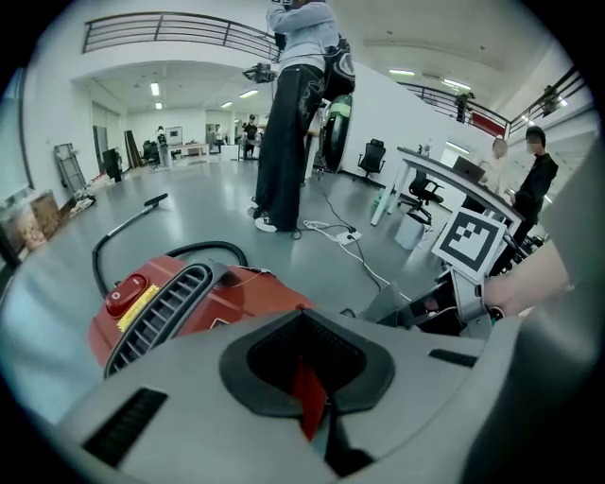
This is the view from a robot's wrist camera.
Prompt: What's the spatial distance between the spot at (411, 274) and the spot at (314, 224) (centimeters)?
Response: About 79.0 cm.

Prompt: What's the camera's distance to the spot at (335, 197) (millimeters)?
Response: About 1855 mm.

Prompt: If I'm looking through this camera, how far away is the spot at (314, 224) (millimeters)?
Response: About 1128 mm.

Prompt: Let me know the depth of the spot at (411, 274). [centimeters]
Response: About 80.2 cm.

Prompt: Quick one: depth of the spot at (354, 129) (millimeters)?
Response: About 3308 mm.

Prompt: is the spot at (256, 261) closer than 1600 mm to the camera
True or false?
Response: True.

